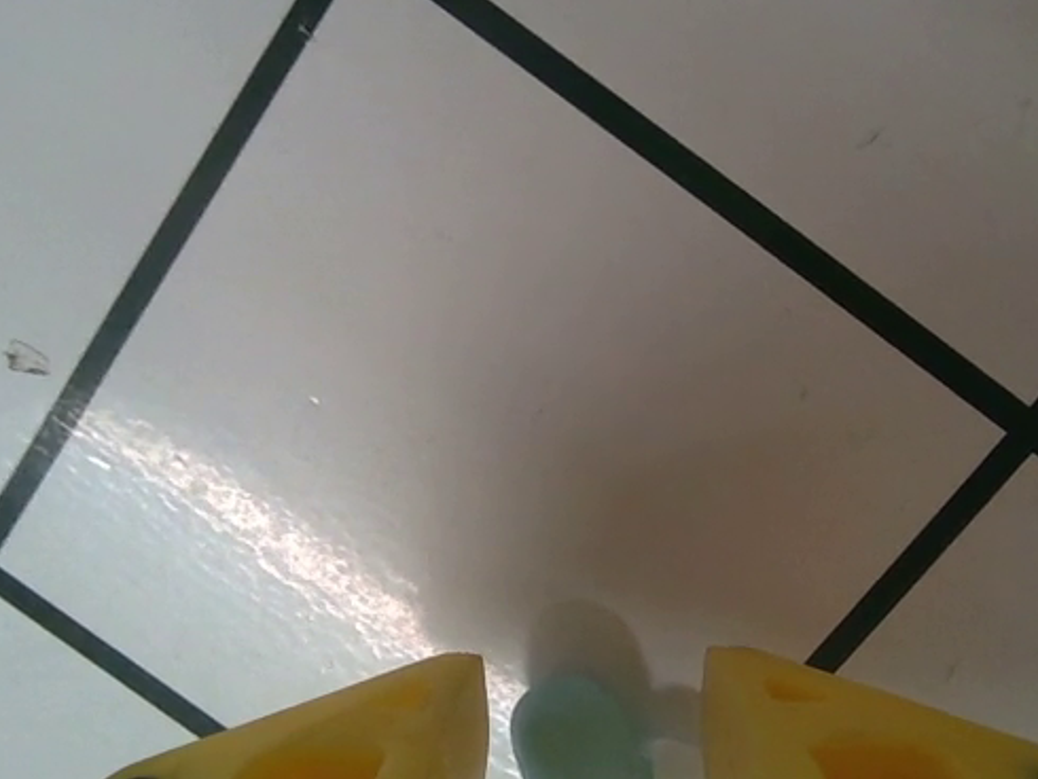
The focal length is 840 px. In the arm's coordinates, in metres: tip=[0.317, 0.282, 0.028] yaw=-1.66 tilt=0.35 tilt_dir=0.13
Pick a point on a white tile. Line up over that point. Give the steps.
White tile: pixel (534, 293)
Going straight down, the gripper lands at: (602, 631)
Offset right in the image ≈ -0.007 m
Offset up in the image ≈ 0.045 m
Image right, in the arm's axes = (cos(yaw), sin(yaw)) = (cos(-1.66), sin(-1.66)) = (-0.089, -0.996)
Image up, in the arm's axes = (-sin(yaw), cos(yaw)) = (0.996, -0.089)
Move = offset right · image right + offset up · image up = -0.007 · (-0.089, -0.996) + 0.045 · (0.996, -0.089) = (0.045, 0.003) m
Goal = tip + move = (0.317, 0.282) + (0.045, 0.003) = (0.362, 0.285) m
Length of the move = √(0.045² + 0.003²) = 0.045 m
Lined up to begin with (within 0.02 m)? 0.045 ≥ 0.02, so no
